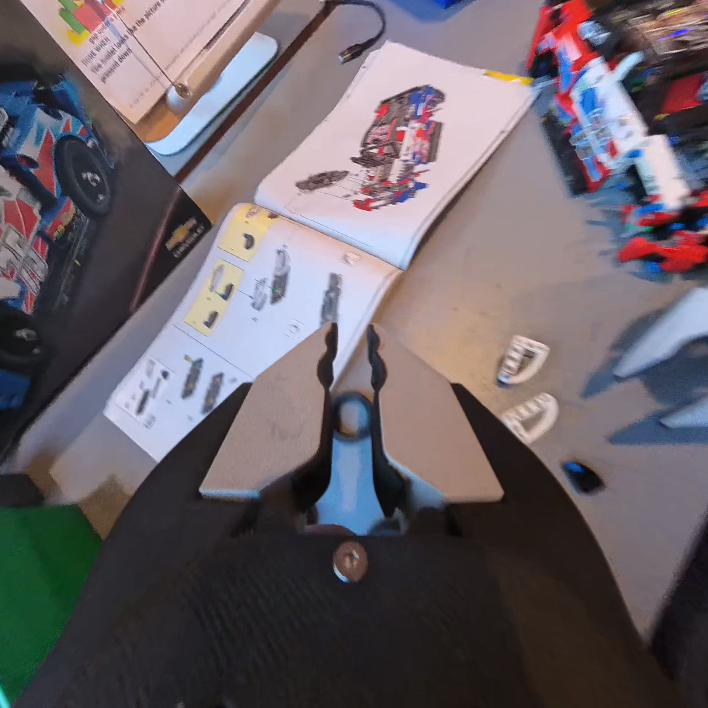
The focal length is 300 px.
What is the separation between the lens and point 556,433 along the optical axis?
0.738 feet

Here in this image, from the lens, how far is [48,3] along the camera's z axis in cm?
24.2

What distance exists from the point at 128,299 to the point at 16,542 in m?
0.217

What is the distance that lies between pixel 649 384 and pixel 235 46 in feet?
1.660

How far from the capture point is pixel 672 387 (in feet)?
0.718

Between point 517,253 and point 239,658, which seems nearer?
point 239,658

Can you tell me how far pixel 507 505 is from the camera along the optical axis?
0.062 m

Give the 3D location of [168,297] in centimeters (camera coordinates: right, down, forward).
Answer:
(-20.3, -6.2, 32.4)

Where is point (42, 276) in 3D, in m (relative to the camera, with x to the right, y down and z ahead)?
(-0.260, -0.065, 0.248)

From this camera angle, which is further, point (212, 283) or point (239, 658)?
point (212, 283)

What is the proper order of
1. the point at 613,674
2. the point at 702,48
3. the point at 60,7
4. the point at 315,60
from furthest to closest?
the point at 315,60, the point at 60,7, the point at 702,48, the point at 613,674

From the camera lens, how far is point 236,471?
68 millimetres

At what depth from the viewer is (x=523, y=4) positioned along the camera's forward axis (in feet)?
1.141

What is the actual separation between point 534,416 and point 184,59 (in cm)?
47.0

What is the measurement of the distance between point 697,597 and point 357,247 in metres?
0.400

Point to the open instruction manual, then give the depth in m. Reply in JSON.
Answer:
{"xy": [306, 268], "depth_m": 0.269}

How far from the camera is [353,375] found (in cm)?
26.5

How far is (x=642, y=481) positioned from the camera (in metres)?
0.207
